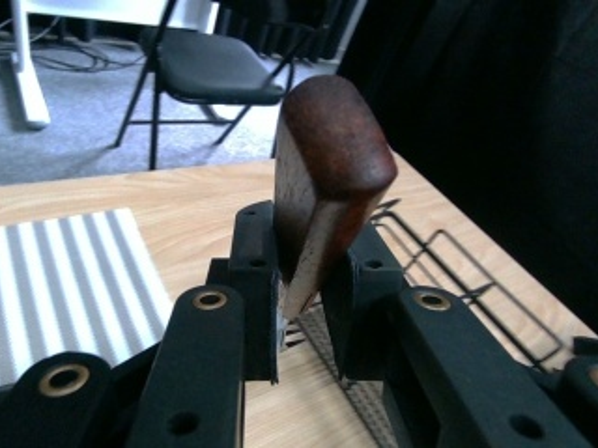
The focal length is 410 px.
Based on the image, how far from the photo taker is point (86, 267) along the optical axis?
355 mm

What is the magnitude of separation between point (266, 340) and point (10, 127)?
5.300 feet

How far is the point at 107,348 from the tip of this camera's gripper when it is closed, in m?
0.265

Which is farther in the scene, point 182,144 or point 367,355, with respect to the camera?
point 182,144

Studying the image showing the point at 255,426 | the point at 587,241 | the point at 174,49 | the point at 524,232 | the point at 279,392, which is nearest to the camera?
the point at 255,426

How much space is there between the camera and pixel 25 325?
29.8cm

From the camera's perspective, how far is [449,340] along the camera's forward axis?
63mm

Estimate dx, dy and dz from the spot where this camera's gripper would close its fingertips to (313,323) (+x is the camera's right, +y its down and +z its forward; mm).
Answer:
(15, 91, 290)

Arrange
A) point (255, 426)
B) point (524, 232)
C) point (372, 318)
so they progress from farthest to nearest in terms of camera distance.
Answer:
point (524, 232) → point (255, 426) → point (372, 318)

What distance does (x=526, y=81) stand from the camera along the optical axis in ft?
4.421

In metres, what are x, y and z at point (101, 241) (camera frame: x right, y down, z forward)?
(-0.193, 0.017, 0.380)

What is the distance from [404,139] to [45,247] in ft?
5.309

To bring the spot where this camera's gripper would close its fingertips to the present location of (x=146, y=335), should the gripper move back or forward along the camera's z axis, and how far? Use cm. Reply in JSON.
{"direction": "forward", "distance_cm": 21.7}

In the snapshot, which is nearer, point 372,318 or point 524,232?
point 372,318

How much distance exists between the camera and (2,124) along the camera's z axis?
1.305 m

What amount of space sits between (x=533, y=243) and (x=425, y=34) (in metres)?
0.812

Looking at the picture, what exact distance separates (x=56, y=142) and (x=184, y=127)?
48.8 cm

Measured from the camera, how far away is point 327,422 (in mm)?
338

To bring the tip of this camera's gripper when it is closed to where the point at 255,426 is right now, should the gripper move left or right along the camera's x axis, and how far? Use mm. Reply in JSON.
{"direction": "left", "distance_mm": 33}

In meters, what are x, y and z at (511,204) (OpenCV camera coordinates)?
(0.700, -0.065, 1.417)

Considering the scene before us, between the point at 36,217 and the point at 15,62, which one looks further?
the point at 15,62

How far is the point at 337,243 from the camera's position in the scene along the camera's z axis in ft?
0.238

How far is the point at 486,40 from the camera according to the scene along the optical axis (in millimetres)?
1441

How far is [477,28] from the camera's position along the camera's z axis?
1.449 meters

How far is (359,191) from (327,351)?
351 millimetres

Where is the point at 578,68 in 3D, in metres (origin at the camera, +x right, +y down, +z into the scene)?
(0.791, -0.445, 1.230)

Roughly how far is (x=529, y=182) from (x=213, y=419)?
151.5cm
